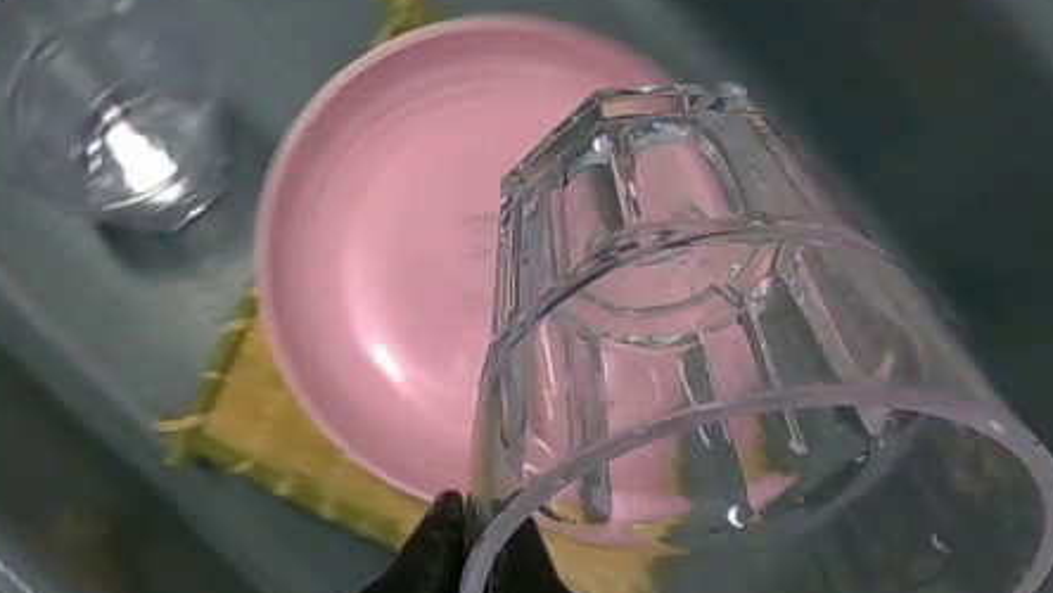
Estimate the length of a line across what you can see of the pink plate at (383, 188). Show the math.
Physical size ≈ 18.2 cm
Opposite edges: (320, 423), (520, 16)
Size in the image = √((520 - 320)² + (423 - 16)²) = 453 px
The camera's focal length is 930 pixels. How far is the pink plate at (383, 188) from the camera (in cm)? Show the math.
Depth = focal length × physical size / size in the image = 930 × 18.2 / 453 = 37.4 cm
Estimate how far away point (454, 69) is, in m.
0.377
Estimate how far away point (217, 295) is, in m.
0.389
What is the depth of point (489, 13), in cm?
40.7
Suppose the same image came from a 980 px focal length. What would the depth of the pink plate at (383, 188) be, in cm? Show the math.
Depth = focal length × physical size / size in the image = 980 × 18.2 / 453 = 39.4 cm
